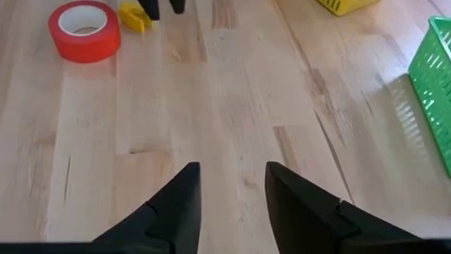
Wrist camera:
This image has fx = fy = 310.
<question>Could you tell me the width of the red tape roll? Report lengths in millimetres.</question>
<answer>Looks like 58mm.</answer>
